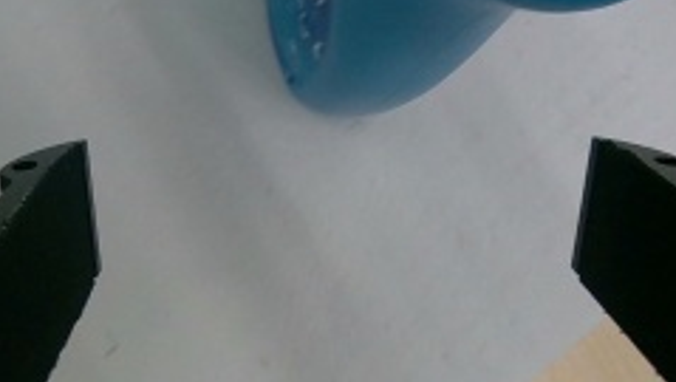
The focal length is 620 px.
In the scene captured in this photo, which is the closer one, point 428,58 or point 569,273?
point 428,58

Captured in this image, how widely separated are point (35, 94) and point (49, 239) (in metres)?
0.142

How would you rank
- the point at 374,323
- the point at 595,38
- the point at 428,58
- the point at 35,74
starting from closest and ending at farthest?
the point at 428,58 < the point at 35,74 < the point at 374,323 < the point at 595,38

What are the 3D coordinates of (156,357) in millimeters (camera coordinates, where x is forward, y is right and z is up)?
(212, -63, -57)

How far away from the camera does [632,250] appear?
0.098m

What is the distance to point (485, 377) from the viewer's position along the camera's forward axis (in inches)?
9.44

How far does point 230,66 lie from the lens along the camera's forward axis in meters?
0.220

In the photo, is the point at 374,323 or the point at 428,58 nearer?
the point at 428,58

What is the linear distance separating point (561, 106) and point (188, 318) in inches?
6.45

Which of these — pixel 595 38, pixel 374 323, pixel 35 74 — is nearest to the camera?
pixel 35 74

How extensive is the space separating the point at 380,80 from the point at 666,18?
0.538 ft

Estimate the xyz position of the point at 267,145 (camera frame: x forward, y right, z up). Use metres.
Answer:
(0.223, -0.026, 0.017)

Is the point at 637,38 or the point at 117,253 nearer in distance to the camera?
the point at 117,253

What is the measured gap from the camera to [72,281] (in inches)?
3.60

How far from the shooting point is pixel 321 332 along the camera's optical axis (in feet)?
0.741

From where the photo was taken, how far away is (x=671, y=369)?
91 mm

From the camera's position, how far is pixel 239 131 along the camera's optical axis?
0.723ft

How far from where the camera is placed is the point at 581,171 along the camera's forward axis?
0.252 metres

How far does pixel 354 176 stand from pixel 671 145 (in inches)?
5.18

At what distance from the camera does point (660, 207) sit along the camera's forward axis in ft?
0.299

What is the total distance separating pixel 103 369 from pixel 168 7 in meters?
0.129

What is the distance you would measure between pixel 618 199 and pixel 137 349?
0.166 meters

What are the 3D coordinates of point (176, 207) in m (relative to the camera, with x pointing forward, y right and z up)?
(0.215, -0.057, -0.006)
